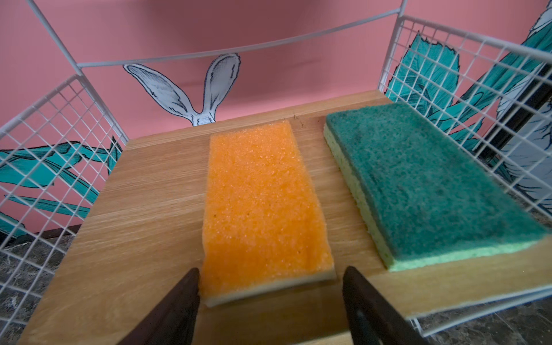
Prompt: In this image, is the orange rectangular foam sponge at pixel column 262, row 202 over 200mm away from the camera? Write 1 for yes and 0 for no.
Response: 0

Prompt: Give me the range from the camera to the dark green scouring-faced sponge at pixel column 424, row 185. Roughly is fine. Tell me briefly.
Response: It's about 110mm away.

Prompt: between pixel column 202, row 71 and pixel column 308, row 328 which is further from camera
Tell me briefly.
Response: It would be pixel column 202, row 71.

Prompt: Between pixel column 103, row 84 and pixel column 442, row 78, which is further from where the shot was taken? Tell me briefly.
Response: I'd go with pixel column 442, row 78.

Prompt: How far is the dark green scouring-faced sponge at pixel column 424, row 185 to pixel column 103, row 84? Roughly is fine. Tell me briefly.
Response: About 403mm.

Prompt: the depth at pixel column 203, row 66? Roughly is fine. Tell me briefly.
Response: I'd say 300mm.

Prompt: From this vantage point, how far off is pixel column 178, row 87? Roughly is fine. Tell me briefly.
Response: That's 313mm.

